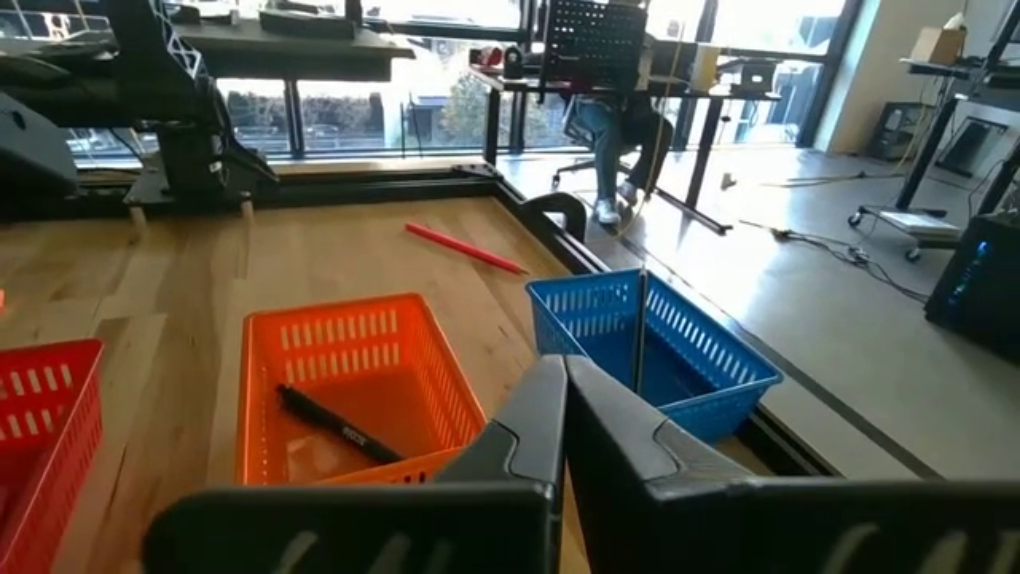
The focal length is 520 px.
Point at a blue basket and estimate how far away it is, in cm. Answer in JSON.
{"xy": [654, 346], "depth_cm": 41.6}
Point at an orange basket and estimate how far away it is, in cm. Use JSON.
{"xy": [359, 383], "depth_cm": 35.6}
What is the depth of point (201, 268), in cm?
48.0
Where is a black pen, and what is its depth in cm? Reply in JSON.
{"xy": [333, 418], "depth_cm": 31.4}
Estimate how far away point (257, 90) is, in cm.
299.9
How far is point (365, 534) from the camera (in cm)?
3.5
